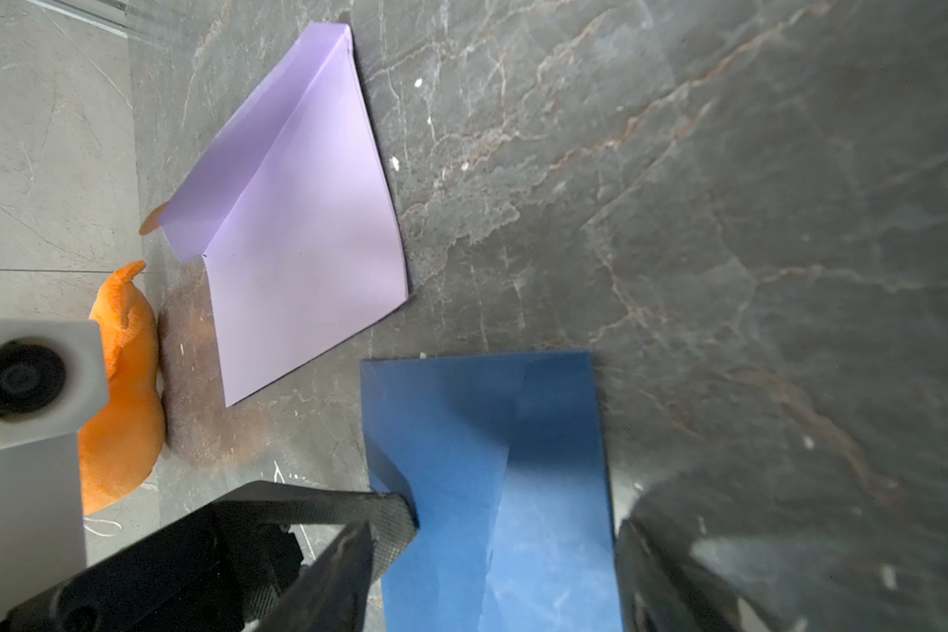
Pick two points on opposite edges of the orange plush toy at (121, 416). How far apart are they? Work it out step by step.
Real size ~ 19.8 cm
Edge pixels: (121, 268), (121, 498)
Size in pixels = 498 - 268 = 230 px
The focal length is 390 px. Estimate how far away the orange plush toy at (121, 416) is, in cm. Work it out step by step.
Distance = focal length * real size / size in pixels = 390 * 19.8 / 230 = 33.6 cm
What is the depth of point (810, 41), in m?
0.069
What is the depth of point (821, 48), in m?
0.068
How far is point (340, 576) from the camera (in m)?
0.076
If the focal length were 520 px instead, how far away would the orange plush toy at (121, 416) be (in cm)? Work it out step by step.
Distance = focal length * real size / size in pixels = 520 * 19.8 / 230 = 44.8 cm
